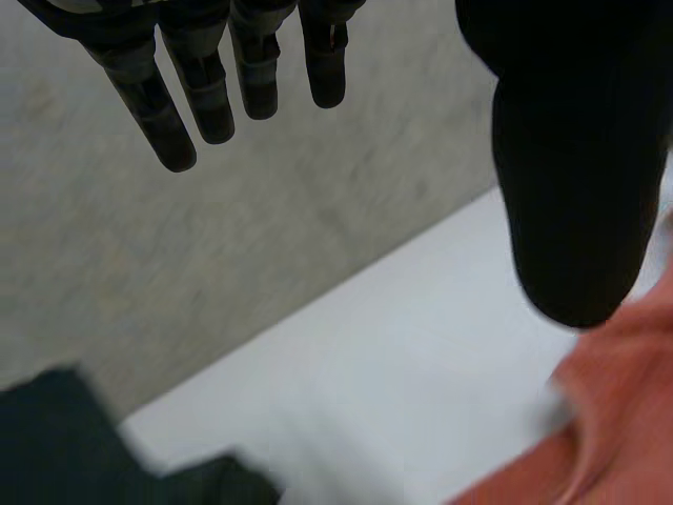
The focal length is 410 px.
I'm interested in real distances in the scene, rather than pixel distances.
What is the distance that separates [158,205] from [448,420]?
45.8cm

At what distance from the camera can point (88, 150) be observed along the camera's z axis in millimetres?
524

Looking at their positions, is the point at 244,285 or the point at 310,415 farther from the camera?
the point at 244,285

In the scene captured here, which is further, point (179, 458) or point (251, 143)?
point (251, 143)

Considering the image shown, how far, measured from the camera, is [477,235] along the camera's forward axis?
617 millimetres

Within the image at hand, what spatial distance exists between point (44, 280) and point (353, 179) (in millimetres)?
459

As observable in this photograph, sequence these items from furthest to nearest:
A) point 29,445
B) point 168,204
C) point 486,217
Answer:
point 486,217 → point 168,204 → point 29,445

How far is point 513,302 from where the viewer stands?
410mm

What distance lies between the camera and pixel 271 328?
25.33 inches

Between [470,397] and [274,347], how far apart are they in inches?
12.21

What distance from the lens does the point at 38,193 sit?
19.92 inches

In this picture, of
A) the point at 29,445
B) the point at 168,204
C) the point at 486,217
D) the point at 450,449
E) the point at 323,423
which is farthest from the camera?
the point at 486,217

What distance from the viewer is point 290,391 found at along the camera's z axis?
1.453 feet

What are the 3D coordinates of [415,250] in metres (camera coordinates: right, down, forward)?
(0.128, -0.008, 0.676)

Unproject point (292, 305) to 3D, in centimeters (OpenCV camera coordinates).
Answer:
(-7.1, 7.9, 65.9)

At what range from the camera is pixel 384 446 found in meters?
0.316

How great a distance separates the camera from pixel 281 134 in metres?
0.627

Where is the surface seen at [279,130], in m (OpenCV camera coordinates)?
(-0.088, -0.189, 0.625)

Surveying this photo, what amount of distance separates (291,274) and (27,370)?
1.204 feet

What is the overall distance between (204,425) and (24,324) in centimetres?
27.1

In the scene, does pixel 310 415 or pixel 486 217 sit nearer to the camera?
pixel 310 415

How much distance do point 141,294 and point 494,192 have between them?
63.4 cm

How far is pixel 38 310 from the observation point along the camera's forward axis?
517mm
